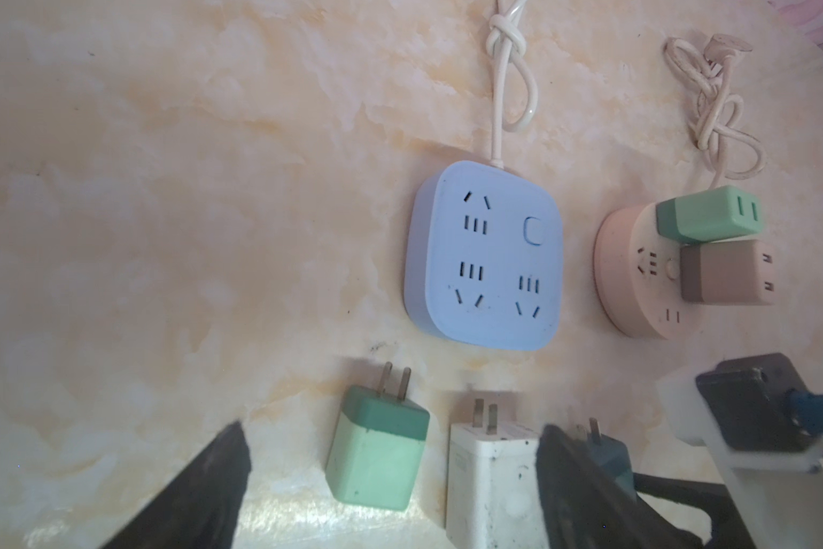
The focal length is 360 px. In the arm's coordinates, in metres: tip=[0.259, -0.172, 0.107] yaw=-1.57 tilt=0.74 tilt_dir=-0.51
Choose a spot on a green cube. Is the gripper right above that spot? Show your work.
Green cube: pixel (721, 213)
Where the gripper would land: (303, 378)
Gap right in the picture: about 0.256 m
Gap up in the picture: about 0.089 m
Picture right, in the arm's axes = (cos(yaw), sin(yaw)) = (cos(-1.57), sin(-1.57)) = (0.001, -1.000)
Picture up, in the arm's axes = (-sin(yaw), cos(yaw)) = (1.000, 0.001)
Move = gap right * picture right + gap up * picture up = 0.256 * (0.001, -1.000) + 0.089 * (1.000, 0.001) = (0.089, -0.256) m
New position = tip + move = (0.259, -0.172) + (0.089, -0.256) = (0.348, -0.428) m
Length of the move = sqrt(0.089^2 + (-0.256)^2) = 0.271 m
Lined up (within 0.02 m)? 0.271 >= 0.02, so no
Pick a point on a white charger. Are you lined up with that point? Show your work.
White charger: pixel (493, 505)
Where the gripper would land: (303, 378)
Gap right in the picture: about 0.093 m
Gap up in the picture: about -0.062 m
Picture right, in the arm's axes = (cos(yaw), sin(yaw)) = (cos(-1.57), sin(-1.57)) = (0.001, -1.000)
Picture up, in the arm's axes = (-sin(yaw), cos(yaw)) = (1.000, 0.001)
Move = gap right * picture right + gap up * picture up = 0.093 * (0.001, -1.000) + (-0.062) * (1.000, 0.001) = (-0.062, -0.093) m
New position = tip + move = (0.259, -0.172) + (-0.062, -0.093) = (0.197, -0.265) m
Length of the move = sqrt((-0.062)^2 + (-0.093)^2) = 0.112 m
Lined up (within 0.02 m)? 0.112 >= 0.02, so no
